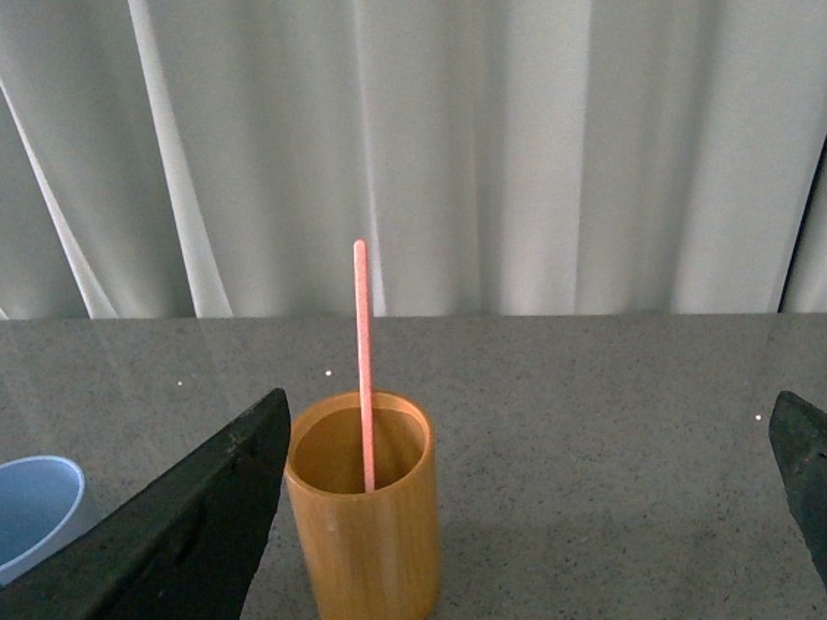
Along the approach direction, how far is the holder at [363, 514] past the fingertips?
11.0 cm

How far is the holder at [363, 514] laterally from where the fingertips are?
6.0 cm left

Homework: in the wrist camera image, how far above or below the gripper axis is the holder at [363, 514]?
17.3 cm down

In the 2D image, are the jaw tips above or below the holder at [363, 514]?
above

